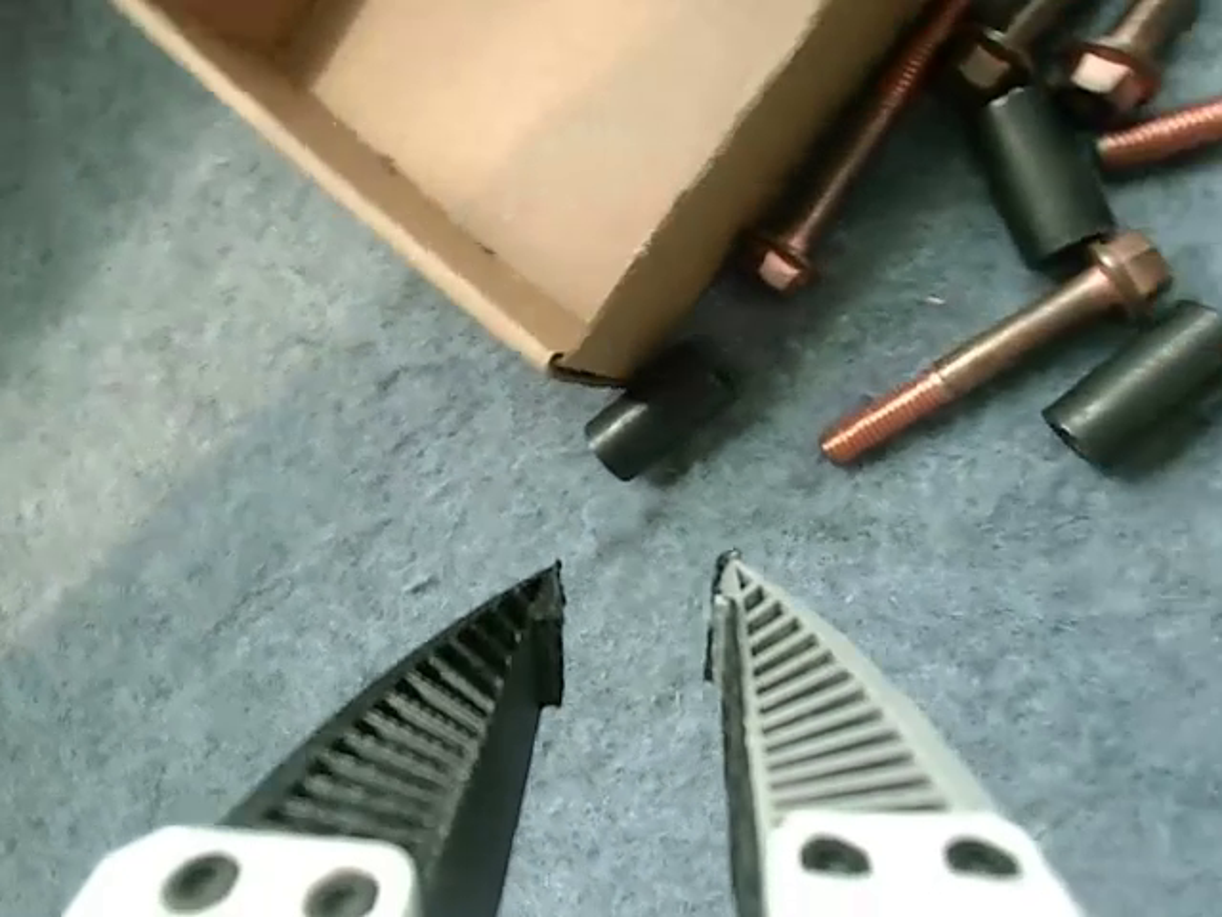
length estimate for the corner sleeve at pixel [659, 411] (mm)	35
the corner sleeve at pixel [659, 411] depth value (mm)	200
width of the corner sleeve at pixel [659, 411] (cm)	2
